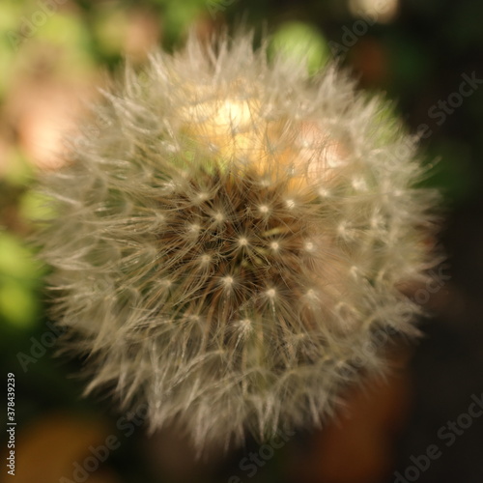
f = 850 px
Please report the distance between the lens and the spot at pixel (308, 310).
~9.2 cm

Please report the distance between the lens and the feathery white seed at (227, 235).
~9.0 cm

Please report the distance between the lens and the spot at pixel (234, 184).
~9.0 cm

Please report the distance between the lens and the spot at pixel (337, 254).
~9.1 cm

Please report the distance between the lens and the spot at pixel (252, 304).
~9.0 cm

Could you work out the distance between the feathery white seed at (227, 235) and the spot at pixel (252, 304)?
~0.8 cm

